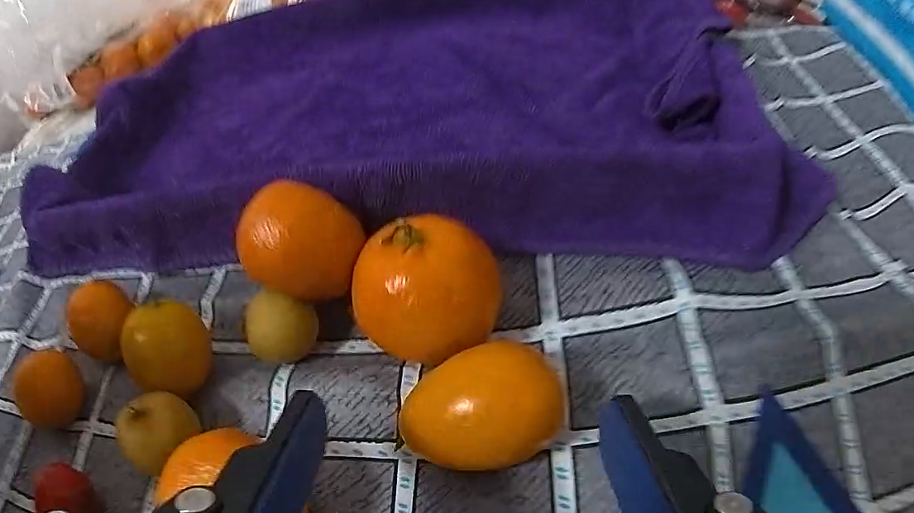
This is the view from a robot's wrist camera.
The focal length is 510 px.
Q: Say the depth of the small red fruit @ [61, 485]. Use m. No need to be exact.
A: about 0.12 m
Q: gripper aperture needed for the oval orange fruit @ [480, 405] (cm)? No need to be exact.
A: about 4 cm
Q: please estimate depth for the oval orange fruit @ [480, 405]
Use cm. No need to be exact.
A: about 12 cm
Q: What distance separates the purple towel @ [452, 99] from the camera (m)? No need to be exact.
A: about 0.24 m
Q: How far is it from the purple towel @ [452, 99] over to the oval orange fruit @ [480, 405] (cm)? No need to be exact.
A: about 17 cm
